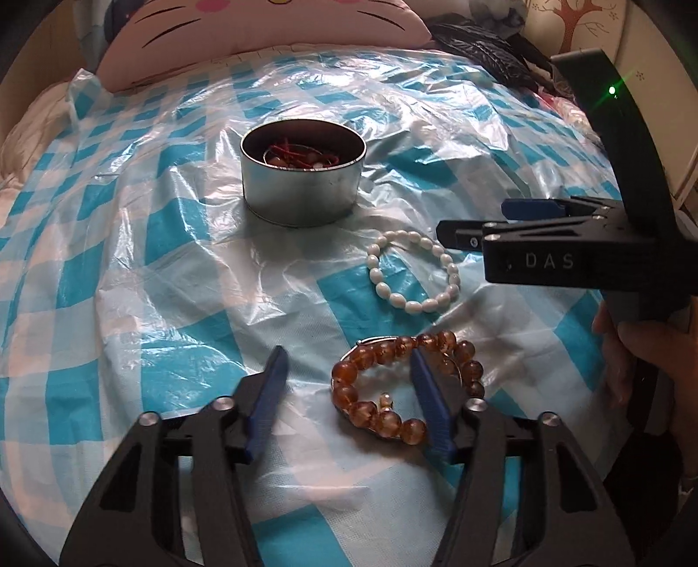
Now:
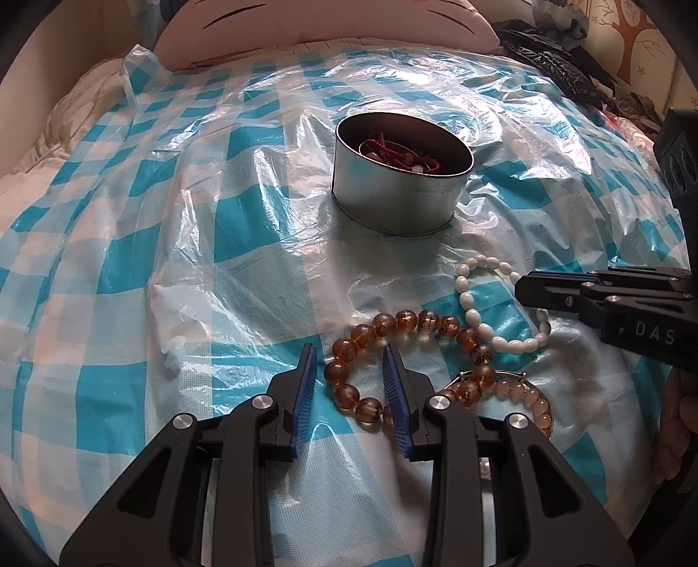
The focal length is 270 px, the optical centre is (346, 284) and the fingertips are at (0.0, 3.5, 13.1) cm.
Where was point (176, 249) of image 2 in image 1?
[115, 259]
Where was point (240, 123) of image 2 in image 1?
[169, 142]
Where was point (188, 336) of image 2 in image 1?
[123, 327]
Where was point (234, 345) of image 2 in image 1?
[160, 331]
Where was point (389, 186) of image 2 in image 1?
[286, 186]
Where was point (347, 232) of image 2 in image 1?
[254, 230]
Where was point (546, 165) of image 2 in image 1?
[453, 147]
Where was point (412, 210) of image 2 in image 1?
[310, 203]
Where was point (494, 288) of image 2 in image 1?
[387, 261]
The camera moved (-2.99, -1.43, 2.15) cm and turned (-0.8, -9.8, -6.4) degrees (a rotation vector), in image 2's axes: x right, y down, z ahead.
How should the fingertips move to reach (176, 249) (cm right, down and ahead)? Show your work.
Same point in image 1: (115, 259)
Lens distortion: too large to triangulate
Depth by eye ≈ 14.5 cm
Right of the camera ≈ -10.7 cm
Down from the camera ≈ -2.2 cm
From the fingertips = (right, down, depth) - fingertips = (-10.7, -2.2, 14.5) - (0.0, 3.5, 13.1) = (-10.7, -5.7, 1.4) cm
Would closing now pinch that exact spot? no
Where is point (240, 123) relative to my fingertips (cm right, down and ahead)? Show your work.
Same point in image 1: (169, 142)
Lens distortion: too large to triangulate
Depth by eye ≈ 23.5 cm
Right of the camera ≈ -11.4 cm
Down from the camera ≈ -17.3 cm
From the fingertips = (right, down, depth) - fingertips = (-11.4, -17.3, 23.5) - (0.0, 3.5, 13.1) = (-11.4, -20.8, 10.4) cm
Would closing now pinch that exact spot? no
